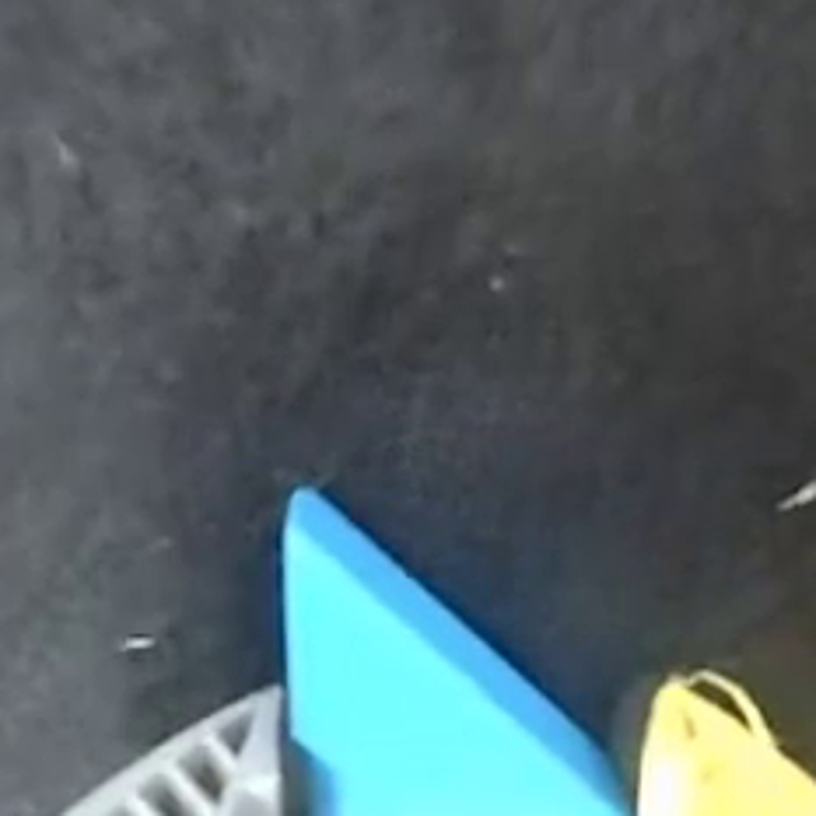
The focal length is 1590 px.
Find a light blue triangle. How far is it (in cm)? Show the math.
Pixel: (411, 786)
Endpoints: (301, 783), (612, 769)
Size in pixels = sqrt((612 - 301)**2 + (783 - 769)**2) = 311 px
Actual size ~ 2.1 cm
Distance = focal length * actual size / size in pixels = 1590 * 2.1 / 311 = 10.7 cm
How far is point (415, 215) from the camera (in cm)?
9.4
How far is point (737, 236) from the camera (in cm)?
9.5
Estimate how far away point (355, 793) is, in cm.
10.6
